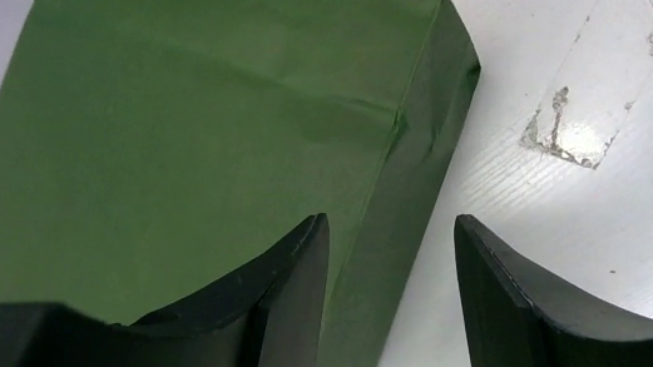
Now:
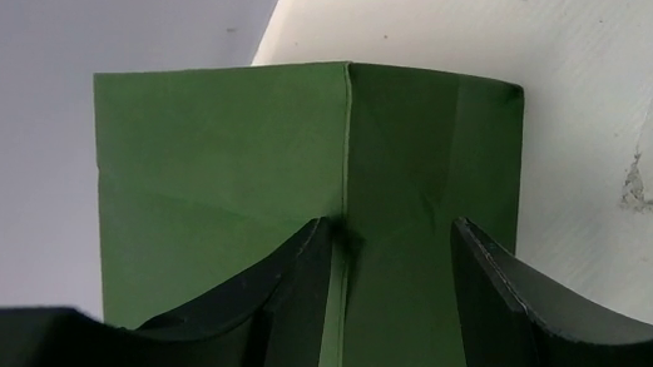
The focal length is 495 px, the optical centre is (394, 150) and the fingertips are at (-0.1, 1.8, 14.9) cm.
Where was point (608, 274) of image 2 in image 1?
[501, 192]
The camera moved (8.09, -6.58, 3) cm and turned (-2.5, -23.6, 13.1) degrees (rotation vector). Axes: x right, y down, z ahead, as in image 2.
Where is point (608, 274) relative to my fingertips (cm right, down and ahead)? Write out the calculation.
Same point in image 1: (501, 192)
Lens distortion: small
Corrected for the turn = (501, 192) rotated by (2.5, 23.6, -13.1) degrees = (755, 119)
Shift in y = 119 − 274 = -155 px
Pixels from centre = 119 − 150 = -31 px
Depth = (focal length × move down − pixels from centre × move ahead) / shift = (495 × (-6.58) − (-31) × 3) / (-155) = (-3257.1 − (-93)) / (-155) = -3164.1 / (-155) = 20.4 cm
Right of the camera = (x − centre x) × depth / focal length = (608 − 394) × 20.4 / 495 = 8.8 cm
Down from the camera = (y − centre y) × depth / focal length = (274 − 150) × 20.4 / 495 = 5.1 cm
Offset = (right, down, depth) − fingertips = (8.8, 5.1, 20.4) − (-0.1, 1.8, 14.9) = (8.9, 3.3, 5.5) cm
Between the fingers? no
